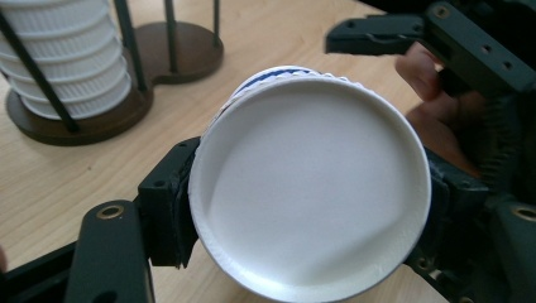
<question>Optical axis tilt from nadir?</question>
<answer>41 degrees</answer>
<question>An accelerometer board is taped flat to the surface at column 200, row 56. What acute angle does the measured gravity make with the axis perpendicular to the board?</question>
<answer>3 degrees</answer>
